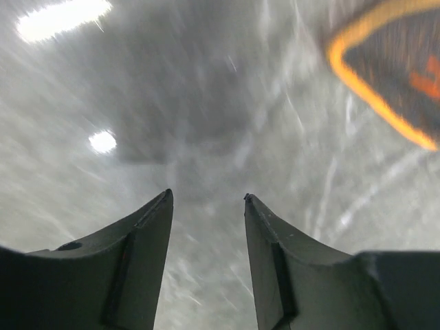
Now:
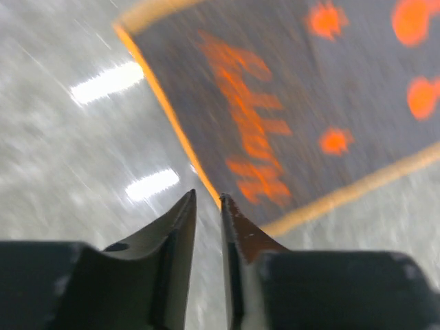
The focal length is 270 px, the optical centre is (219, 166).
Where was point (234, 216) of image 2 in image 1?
on the gripper
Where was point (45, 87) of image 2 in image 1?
out of view
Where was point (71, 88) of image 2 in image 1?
out of view
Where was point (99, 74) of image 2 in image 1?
out of view
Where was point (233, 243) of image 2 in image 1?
on the gripper
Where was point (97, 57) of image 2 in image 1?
out of view
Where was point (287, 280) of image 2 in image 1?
on the gripper
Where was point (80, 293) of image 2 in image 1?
on the gripper
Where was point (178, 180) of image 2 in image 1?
hidden
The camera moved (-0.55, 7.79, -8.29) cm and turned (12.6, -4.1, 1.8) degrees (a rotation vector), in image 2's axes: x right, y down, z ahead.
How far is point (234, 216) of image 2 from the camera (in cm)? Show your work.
Match in image 1: it moves with the camera, so can't triangulate
Estimated depth ≈ 10.7 cm
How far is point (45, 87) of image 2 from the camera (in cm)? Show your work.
Match in image 1: out of view, so can't triangulate
Estimated depth ≈ 21.5 cm
